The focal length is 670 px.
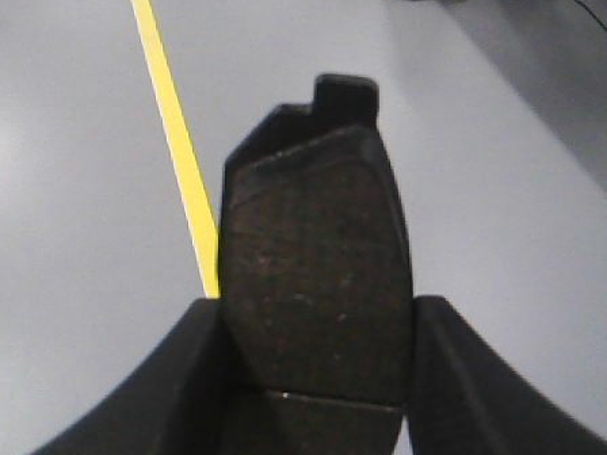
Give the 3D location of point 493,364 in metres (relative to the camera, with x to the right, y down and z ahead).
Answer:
(0.031, 0.023, 0.111)

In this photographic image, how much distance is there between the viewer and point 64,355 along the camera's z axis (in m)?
1.234

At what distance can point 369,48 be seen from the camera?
6.705ft

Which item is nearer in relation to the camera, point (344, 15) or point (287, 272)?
point (287, 272)

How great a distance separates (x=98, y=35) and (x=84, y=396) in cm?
116.4

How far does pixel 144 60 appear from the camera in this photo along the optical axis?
1.880 m

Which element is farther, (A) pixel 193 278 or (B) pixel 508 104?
(B) pixel 508 104

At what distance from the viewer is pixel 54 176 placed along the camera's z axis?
1529 mm

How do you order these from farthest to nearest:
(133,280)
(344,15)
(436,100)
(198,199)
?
(344,15), (436,100), (198,199), (133,280)

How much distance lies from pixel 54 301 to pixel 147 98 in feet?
2.177

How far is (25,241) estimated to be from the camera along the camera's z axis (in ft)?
4.593

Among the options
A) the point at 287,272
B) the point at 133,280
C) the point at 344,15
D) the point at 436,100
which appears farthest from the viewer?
the point at 344,15

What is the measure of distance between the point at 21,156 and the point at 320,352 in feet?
5.216

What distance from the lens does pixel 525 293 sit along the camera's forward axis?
1433 mm

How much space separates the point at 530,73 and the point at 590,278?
2.635ft

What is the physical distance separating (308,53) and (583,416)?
1250 millimetres

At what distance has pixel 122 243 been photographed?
1.418 meters

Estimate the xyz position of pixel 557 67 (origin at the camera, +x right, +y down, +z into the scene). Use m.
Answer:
(0.807, -0.510, 2.071)

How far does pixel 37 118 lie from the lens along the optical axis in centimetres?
166.5

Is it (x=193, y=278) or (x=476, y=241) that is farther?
(x=476, y=241)

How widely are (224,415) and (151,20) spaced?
6.789ft

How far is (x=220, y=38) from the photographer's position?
1.999 meters

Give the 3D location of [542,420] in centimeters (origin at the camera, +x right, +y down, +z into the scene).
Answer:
(3.3, 2.7, 9.5)
